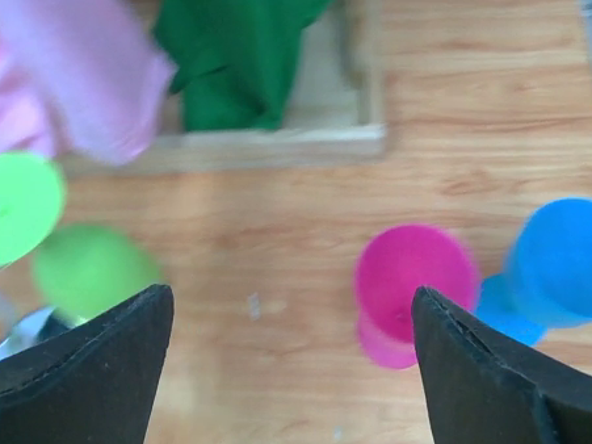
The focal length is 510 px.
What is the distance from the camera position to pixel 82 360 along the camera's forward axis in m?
0.093

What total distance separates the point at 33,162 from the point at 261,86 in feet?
0.688

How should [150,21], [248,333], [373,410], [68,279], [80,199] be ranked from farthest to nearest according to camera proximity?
[150,21] → [80,199] → [248,333] → [373,410] → [68,279]

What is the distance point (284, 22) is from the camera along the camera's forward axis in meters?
0.388

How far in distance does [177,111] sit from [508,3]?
1.387ft

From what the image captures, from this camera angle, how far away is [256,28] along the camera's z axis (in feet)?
1.283

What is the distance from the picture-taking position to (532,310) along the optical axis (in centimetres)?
34.4

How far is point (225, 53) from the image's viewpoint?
501 millimetres

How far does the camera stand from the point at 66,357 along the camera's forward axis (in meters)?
0.091

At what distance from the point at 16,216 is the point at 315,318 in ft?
0.944

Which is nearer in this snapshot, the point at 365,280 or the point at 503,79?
the point at 365,280

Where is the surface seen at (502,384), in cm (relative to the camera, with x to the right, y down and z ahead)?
(3.3, 2.6, 8.0)

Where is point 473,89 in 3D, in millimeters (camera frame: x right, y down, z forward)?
(203, -151, 580)

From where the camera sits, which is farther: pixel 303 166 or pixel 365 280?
pixel 303 166

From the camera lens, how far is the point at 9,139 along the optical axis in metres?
0.508

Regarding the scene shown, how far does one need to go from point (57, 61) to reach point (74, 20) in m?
0.027

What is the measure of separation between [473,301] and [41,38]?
314mm

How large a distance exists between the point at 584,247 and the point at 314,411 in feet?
0.890

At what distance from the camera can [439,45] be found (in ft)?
1.994

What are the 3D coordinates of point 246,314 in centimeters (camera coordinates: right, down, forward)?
(-4.9, 9.3, 51.1)

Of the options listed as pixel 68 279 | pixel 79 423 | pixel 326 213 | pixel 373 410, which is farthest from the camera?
pixel 326 213

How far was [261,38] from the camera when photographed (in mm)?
399

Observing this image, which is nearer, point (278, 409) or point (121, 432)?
point (121, 432)
